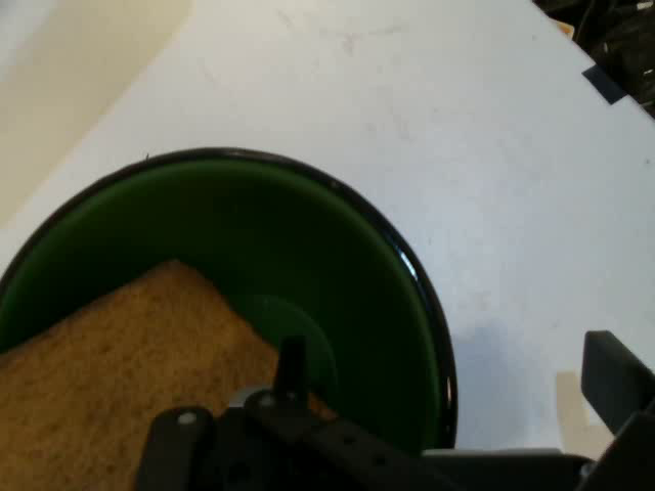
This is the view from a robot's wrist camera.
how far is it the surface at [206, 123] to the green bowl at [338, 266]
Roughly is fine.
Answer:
Approx. 0.10 meters
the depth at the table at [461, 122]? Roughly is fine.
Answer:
Approx. 0.25 meters
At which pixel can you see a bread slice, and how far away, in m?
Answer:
[114, 378], 0.20 meters
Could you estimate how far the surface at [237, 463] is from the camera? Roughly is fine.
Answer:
Approx. 0.12 meters
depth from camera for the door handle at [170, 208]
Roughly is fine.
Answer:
Door handle not visible
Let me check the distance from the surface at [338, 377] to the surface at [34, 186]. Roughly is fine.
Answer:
Approx. 0.16 meters
